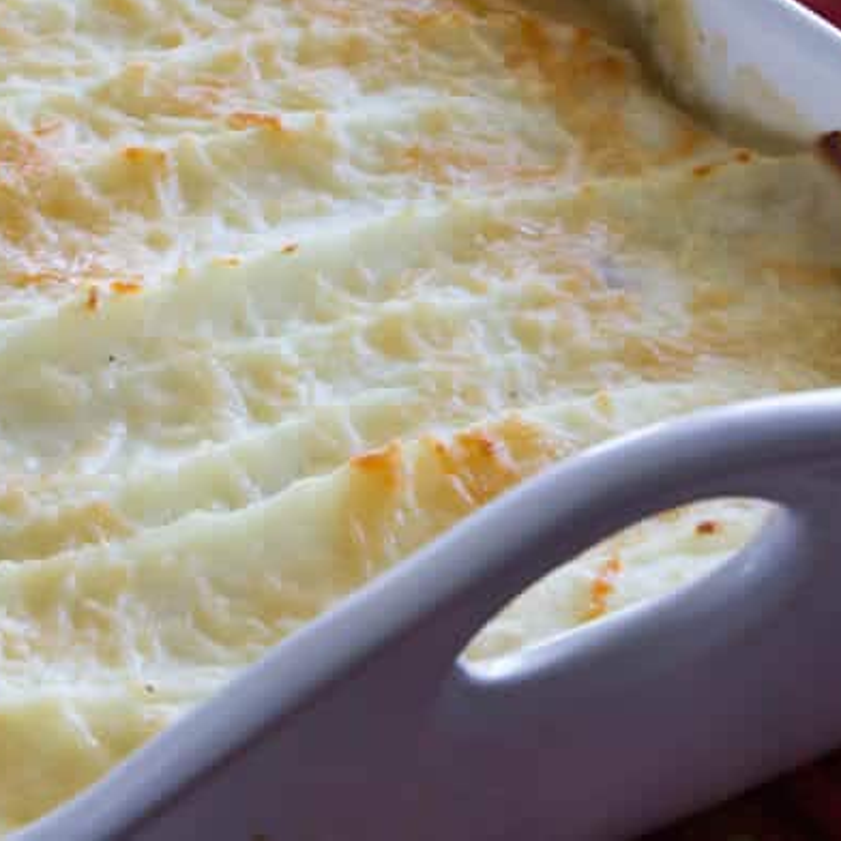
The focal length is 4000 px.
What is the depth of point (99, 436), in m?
0.91
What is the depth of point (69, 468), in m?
0.91
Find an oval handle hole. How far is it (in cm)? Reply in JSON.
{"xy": [616, 580], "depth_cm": 86.7}
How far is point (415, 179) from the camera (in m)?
0.97
